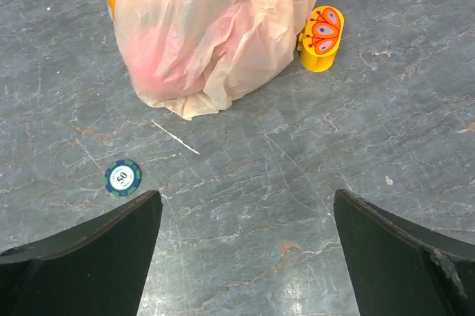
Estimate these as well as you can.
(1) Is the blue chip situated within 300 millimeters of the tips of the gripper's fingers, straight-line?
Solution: yes
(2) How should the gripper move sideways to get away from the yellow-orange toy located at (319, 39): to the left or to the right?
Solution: left
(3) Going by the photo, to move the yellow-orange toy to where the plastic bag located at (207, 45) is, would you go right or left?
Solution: left
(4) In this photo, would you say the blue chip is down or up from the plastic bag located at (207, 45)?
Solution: down
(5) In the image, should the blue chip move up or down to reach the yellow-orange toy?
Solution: up
